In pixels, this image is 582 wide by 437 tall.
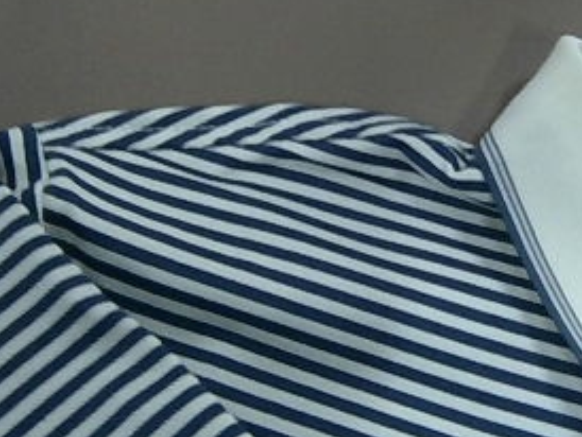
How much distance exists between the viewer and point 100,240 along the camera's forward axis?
225 mm

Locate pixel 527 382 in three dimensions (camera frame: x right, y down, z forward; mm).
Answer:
(54, 37, 224)

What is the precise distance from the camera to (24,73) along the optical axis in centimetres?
24.6

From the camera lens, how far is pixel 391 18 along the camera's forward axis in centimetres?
25.8

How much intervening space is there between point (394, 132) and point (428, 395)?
0.06m

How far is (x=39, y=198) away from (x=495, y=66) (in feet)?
0.39

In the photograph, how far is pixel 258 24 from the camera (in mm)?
255

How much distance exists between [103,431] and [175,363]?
0.066 ft

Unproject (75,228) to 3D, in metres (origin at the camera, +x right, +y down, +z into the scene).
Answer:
(-0.048, 0.002, 0.225)

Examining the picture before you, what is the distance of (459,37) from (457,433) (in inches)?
4.06

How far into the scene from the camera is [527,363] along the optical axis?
8.88 inches

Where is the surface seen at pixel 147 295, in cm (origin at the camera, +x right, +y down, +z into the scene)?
(-3.2, 1.7, 22.3)

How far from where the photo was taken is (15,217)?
22.2cm

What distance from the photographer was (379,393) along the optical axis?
0.22 metres

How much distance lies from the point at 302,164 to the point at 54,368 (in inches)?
2.86

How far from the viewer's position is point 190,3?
25.6 centimetres

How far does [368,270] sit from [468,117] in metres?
0.05

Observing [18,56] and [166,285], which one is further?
[18,56]

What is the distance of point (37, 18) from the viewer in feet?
0.82

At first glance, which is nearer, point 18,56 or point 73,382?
point 73,382

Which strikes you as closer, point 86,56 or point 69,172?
point 69,172
